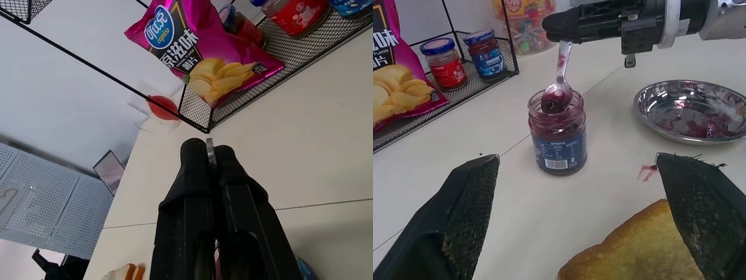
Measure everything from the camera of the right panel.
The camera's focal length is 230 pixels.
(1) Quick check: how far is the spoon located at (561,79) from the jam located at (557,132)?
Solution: About 2.0 inches.
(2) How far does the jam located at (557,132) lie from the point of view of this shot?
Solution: Approximately 8.3 inches.
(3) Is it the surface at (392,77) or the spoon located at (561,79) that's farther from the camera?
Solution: The surface at (392,77) lies farther out.
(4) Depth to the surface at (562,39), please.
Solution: The surface at (562,39) sits about 8.7 inches away.
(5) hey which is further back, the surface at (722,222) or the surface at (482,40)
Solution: The surface at (482,40) is more distant.
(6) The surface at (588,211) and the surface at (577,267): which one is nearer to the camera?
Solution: The surface at (577,267), I think.
